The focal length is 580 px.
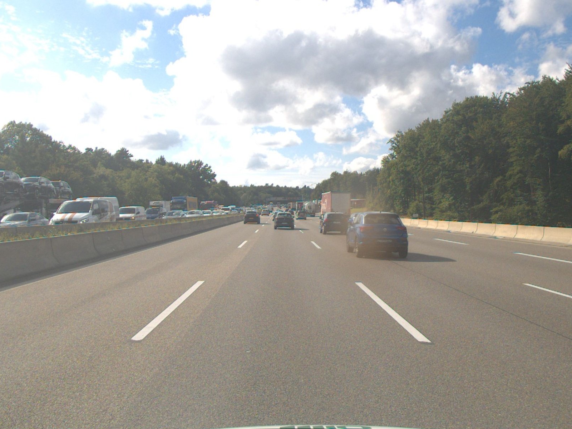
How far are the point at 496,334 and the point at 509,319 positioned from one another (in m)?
1.15

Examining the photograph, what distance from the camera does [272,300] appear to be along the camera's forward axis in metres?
10.3

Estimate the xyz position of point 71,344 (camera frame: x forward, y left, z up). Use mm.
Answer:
(6783, 2500, -1450)

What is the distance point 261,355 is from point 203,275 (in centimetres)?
812

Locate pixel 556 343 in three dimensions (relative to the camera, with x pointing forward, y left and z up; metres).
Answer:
(6.79, -3.21, -1.46)

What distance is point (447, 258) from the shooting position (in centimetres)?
1939

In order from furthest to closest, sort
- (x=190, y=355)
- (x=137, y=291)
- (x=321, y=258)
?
(x=321, y=258) > (x=137, y=291) > (x=190, y=355)

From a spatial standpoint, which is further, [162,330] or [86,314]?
[86,314]

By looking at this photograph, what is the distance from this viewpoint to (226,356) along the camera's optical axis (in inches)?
245

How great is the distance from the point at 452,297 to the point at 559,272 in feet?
20.8

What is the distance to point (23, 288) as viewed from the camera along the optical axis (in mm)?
11558

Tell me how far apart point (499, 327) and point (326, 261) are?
10.5 m

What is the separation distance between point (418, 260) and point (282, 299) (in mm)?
9479

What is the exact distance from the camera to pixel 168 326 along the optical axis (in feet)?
25.2

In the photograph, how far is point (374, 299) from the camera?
1040cm

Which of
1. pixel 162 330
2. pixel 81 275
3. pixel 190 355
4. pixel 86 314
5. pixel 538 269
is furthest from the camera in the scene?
pixel 538 269

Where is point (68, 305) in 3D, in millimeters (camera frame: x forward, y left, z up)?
(9539, 3571, -1422)

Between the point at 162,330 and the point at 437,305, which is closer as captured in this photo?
the point at 162,330

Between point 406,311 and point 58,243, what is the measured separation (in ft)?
35.8

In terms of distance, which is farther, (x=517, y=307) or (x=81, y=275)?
(x=81, y=275)

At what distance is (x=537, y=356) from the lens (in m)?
6.21

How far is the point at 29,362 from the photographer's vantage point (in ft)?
19.5

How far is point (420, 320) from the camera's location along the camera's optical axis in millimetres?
8315
